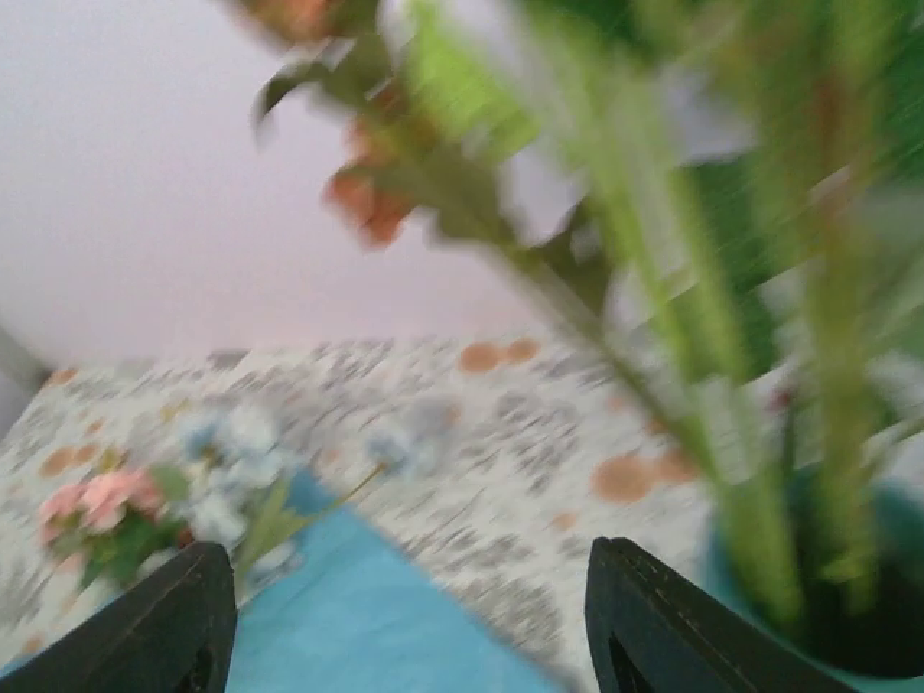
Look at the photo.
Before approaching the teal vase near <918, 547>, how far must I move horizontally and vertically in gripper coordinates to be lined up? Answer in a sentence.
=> You'd move 6.0 inches to the right and 2.4 inches down.
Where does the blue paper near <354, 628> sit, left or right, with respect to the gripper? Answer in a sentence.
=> It's left for the blue paper near <354, 628>.
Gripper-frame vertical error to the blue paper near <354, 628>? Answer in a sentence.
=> The gripper should go 11.8 inches down.
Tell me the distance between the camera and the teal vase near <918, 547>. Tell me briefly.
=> Maybe 7.3 inches.
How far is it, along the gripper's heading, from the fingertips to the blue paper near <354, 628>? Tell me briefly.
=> Something like 9.6 inches.
